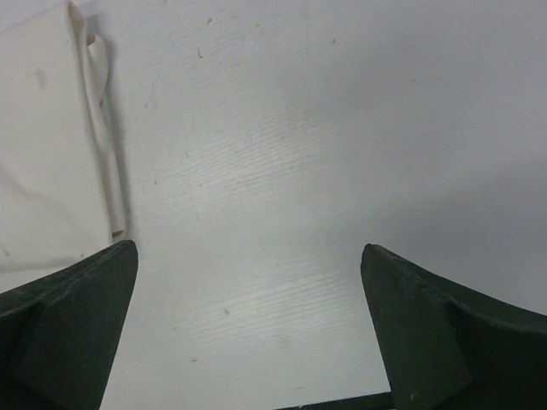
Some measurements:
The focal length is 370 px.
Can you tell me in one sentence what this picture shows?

Two dark gripper fingers are open above a pale, lightly marked tabletop, with a folded cream cloth lying at the left edge.

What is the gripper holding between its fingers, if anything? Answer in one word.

Nothing

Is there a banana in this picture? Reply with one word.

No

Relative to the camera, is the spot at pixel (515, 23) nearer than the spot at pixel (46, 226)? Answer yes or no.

yes

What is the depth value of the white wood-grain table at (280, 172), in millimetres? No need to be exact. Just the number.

304

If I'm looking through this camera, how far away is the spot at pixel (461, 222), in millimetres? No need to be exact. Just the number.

282

